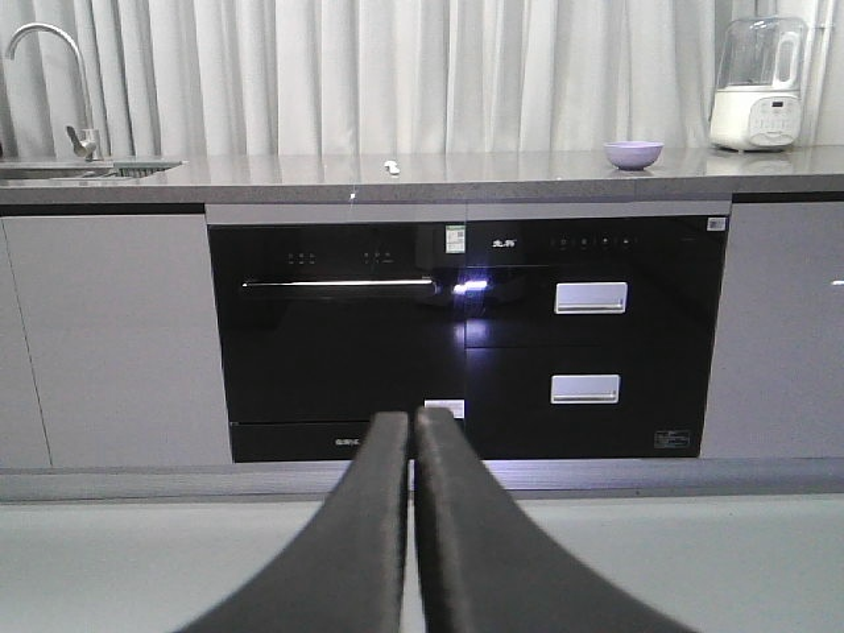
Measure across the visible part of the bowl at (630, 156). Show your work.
Actual size ≈ 11.2 cm
Opposite edges: (607, 156), (658, 156)
Size in pixels = 658 - 607 = 51 px
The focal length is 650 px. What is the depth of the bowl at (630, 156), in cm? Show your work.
Distance = focal length × actual size / size in pixels = 650 × 11.2 / 51 = 142.7 cm
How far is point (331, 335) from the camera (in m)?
1.55
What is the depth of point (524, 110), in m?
1.99
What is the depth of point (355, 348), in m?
1.56
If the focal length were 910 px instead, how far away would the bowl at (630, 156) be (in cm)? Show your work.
Distance = focal length × actual size / size in pixels = 910 × 11.2 / 51 = 199.8 cm
